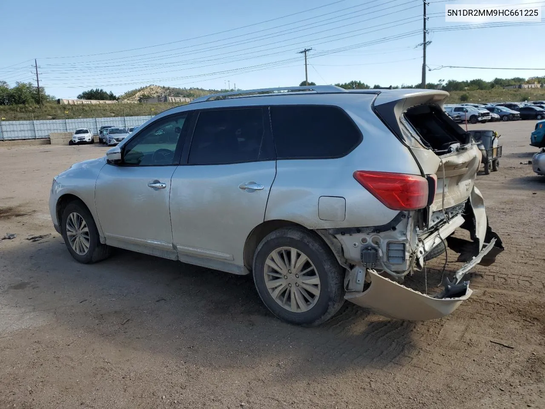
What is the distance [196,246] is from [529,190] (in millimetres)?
7994

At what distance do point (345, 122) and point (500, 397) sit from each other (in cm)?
221

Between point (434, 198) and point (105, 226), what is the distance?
3690mm

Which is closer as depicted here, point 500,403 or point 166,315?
point 500,403

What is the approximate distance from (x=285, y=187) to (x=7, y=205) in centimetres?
878

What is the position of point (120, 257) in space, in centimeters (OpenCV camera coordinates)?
(-200, 69, 600)

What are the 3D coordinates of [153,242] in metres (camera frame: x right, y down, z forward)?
(-1.25, 0.40, 4.81)

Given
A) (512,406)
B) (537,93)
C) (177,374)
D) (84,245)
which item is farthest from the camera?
(537,93)

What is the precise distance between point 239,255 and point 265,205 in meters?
0.60

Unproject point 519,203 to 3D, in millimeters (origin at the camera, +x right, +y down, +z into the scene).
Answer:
(4505, -27, 8336)

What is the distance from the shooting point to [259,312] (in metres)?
4.24

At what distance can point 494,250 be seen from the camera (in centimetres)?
473

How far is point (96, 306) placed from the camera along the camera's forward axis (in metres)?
4.54

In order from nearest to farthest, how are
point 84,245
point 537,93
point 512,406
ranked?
point 512,406 → point 84,245 → point 537,93

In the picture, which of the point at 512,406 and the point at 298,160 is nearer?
the point at 512,406

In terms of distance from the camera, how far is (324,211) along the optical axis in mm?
3516

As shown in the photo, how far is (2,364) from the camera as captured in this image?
3516 millimetres

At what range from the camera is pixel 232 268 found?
4.26m

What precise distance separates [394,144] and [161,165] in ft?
8.09

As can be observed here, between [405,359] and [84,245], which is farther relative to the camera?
[84,245]

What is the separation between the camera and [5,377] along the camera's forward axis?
3334mm

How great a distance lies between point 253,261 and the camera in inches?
160

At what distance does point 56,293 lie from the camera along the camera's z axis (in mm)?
4898
